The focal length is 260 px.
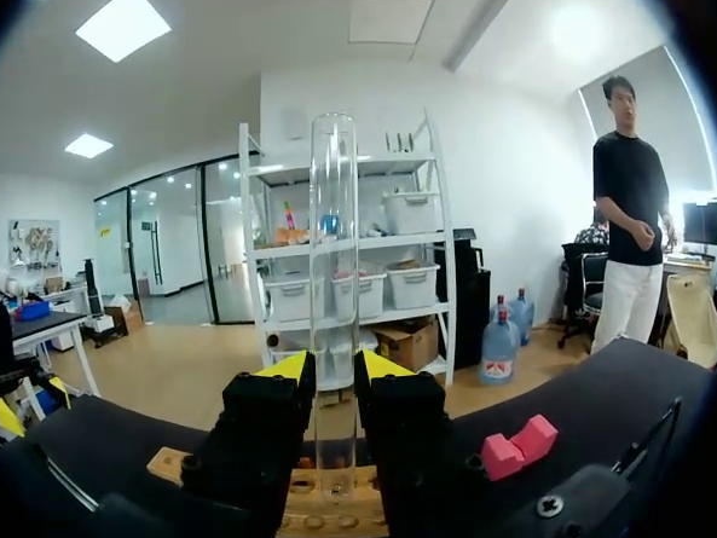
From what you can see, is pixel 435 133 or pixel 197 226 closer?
pixel 435 133

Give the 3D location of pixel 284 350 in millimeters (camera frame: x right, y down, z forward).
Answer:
(-433, 487, 1427)

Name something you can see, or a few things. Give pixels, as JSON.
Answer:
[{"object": "wooden tube rack", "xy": [323, 510]}, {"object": "small pink block", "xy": [521, 444]}, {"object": "clear glass test tube", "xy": [335, 256]}]

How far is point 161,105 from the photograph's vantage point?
1645mm

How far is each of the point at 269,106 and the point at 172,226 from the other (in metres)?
2.611

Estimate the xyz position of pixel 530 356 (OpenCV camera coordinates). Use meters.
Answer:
(1.371, 0.699, 1.610)

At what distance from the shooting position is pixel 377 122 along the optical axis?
5.743 feet

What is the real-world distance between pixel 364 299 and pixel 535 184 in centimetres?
193.9

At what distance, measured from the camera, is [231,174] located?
2.974m

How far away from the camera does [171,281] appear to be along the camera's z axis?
3.195 m

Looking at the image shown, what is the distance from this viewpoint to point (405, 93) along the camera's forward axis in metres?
1.720

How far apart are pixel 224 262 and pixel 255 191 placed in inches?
53.47

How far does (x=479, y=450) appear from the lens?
22.1cm

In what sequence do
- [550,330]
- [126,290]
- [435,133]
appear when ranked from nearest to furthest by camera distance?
[435,133], [550,330], [126,290]

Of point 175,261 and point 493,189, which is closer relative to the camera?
point 493,189

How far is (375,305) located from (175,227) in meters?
3.384

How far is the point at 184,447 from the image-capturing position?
0.710ft

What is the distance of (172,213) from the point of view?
9.964 feet
